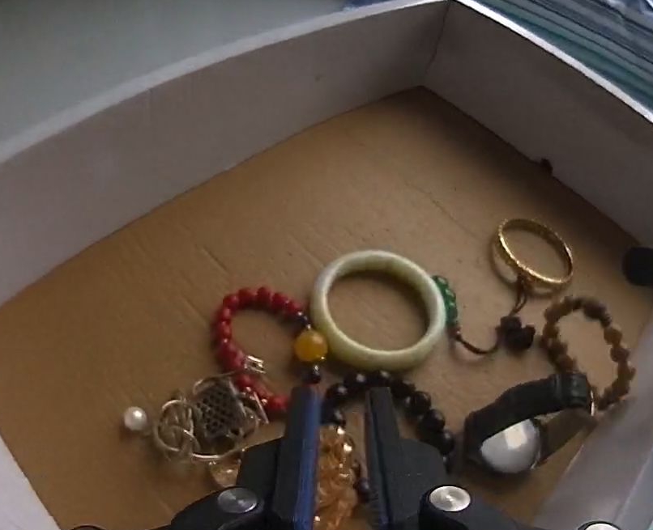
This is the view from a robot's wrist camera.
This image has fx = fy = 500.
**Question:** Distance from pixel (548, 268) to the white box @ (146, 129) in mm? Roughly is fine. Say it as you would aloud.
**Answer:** two hundred eighty-one millimetres

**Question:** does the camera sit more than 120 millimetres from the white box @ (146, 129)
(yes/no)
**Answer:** yes

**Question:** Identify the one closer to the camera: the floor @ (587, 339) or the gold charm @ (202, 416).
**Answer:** the gold charm

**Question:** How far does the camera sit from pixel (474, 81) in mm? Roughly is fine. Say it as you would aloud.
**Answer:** four hundred seventeen millimetres

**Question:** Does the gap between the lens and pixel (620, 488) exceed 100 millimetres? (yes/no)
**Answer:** yes

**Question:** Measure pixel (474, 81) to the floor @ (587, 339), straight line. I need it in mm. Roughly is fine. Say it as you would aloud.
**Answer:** two hundred forty-nine millimetres

